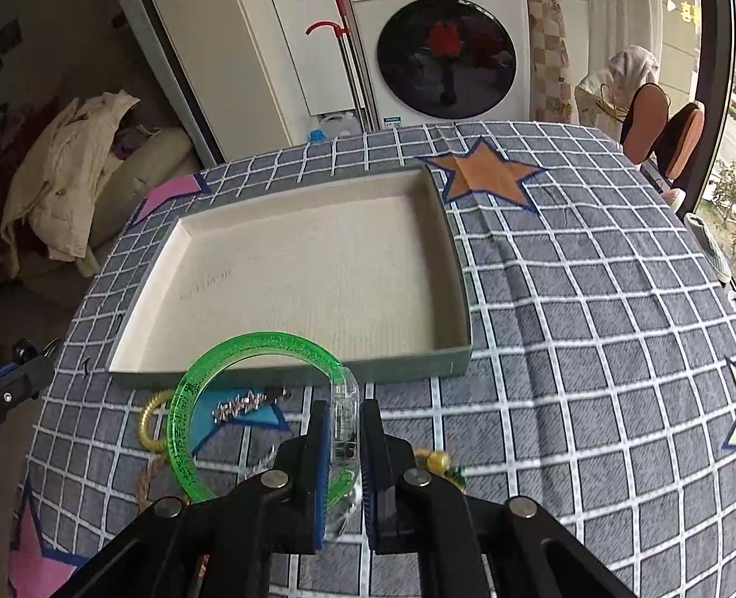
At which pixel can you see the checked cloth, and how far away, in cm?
(577,334), 22.0 cm
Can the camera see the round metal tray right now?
Nope
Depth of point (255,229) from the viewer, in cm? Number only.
35.7
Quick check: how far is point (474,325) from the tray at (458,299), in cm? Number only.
2.6
